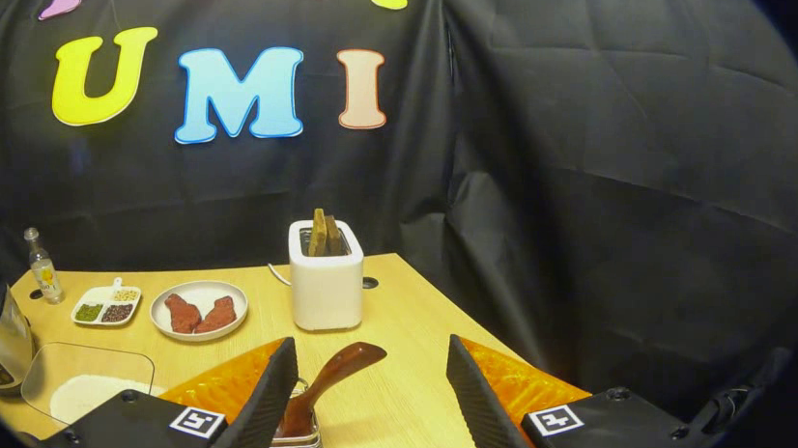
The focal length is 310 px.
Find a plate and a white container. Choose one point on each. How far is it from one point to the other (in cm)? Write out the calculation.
Plate: pixel (203, 291), depth: about 57.8 cm
White container: pixel (327, 291), depth: about 48.8 cm
Difference in the image plane: about 29.3 cm
Depth difference = 57.8 - 48.8 = 9.0 cm
Straight-line distance = sqrt(difference in the image plane^2 + depth difference^2) = sqrt(29.3^2 + 9.0^2) = 30.7 cm
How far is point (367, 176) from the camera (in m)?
1.030
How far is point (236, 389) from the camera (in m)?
0.087
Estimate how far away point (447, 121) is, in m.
1.041
